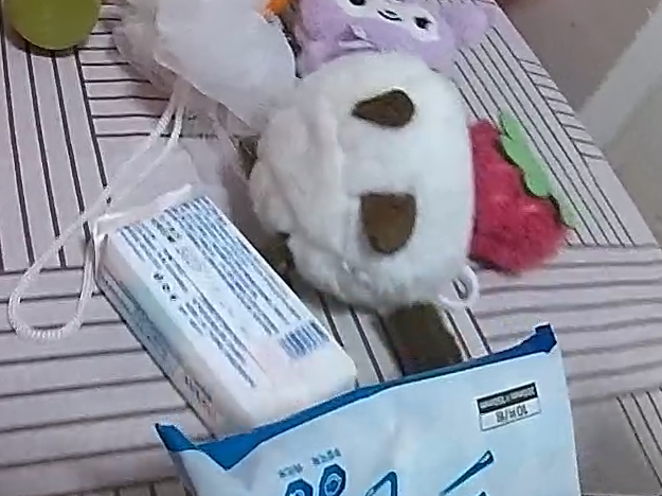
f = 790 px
Answer false or true: the blue-and-white soft tissue pack is to the right of the white fluffy toy. Format: JSON

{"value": "true"}

One person says the blue-and-white soft tissue pack is left of the purple plush owl in the camera view; another says right. Which word did the correct person use: right or left? Format: JSON

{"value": "right"}

Would the purple plush owl take up less of the picture if it were relocated to the blue-and-white soft tissue pack's position? Format: JSON

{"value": "no"}

For a loop over y counting up from 0 in top-left-origin pixel coordinates, which is reached first, the blue-and-white soft tissue pack or the purple plush owl? Format: JSON

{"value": "the purple plush owl"}

